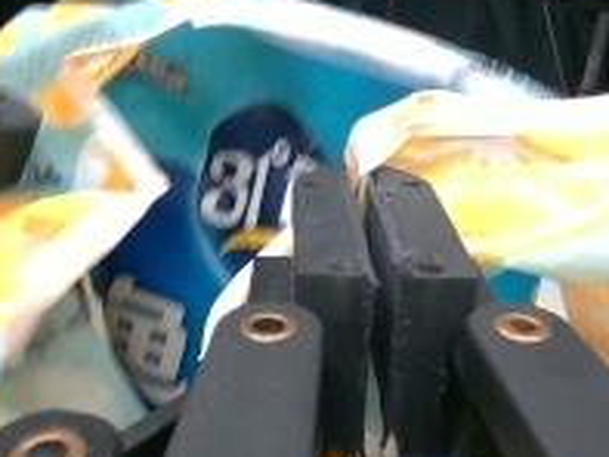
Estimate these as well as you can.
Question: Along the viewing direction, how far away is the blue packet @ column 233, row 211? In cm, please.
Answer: 22.0

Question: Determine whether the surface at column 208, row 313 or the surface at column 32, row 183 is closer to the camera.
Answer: surface at column 32, row 183

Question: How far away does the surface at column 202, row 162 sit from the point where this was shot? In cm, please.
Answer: 22.3

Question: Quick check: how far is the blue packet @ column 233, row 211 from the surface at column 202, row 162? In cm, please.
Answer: 2.0

